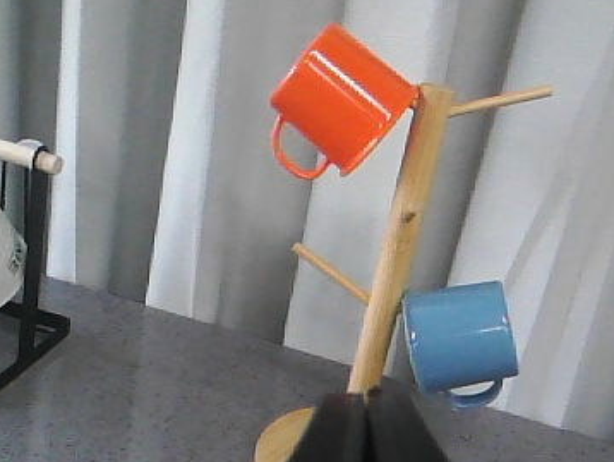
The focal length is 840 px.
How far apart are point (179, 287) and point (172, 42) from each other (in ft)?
0.723

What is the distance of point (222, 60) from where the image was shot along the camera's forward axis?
689 millimetres

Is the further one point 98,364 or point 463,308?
point 98,364

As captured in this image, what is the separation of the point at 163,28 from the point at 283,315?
0.279m

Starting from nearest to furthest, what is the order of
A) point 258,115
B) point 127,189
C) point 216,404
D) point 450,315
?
1. point 450,315
2. point 216,404
3. point 258,115
4. point 127,189

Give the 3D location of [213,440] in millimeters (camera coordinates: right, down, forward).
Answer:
(-69, 155, 630)

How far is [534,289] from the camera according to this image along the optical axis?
68.6 cm

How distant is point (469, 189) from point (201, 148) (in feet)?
0.750

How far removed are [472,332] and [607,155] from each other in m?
0.195

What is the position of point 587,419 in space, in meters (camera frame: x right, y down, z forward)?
(0.246, 0.166, 0.727)

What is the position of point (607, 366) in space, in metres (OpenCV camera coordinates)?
(0.258, 0.116, 0.708)

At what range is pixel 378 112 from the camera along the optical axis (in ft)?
1.645

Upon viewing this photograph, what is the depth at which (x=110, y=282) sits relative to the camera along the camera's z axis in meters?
0.831

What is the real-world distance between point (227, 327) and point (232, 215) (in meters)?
0.114

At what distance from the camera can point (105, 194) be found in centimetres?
79.8

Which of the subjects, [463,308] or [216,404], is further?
[216,404]

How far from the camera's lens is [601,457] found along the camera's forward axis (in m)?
0.690

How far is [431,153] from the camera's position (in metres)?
0.522

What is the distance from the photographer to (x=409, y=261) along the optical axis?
1.836 ft

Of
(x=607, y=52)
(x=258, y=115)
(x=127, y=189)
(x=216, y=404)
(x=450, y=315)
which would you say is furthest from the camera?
(x=127, y=189)

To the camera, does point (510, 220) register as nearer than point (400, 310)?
No

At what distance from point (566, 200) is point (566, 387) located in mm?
172

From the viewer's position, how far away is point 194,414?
0.655 metres
